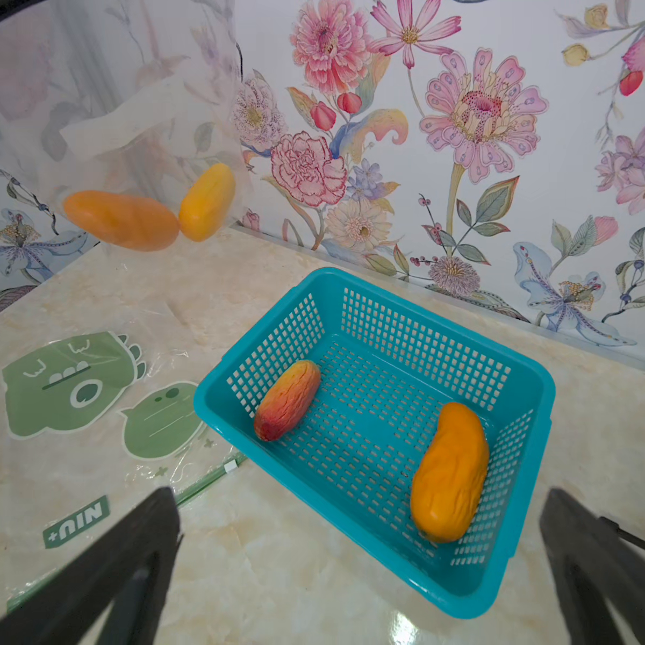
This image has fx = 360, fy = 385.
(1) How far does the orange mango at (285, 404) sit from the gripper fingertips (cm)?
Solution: 38.1 cm
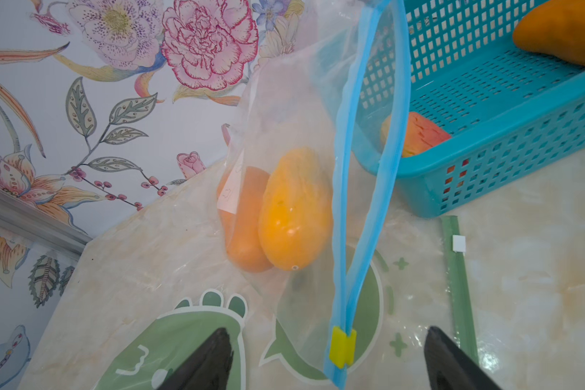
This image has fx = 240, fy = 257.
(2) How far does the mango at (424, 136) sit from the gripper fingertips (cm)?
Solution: 17.6 cm
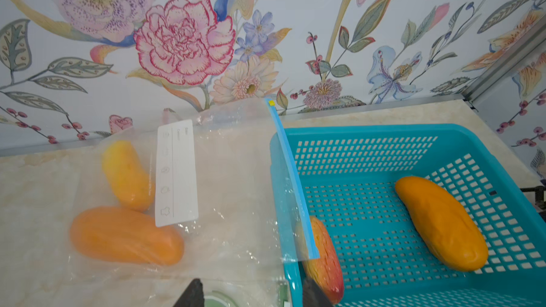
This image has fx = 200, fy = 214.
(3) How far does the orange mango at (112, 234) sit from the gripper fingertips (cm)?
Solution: 24.2 cm
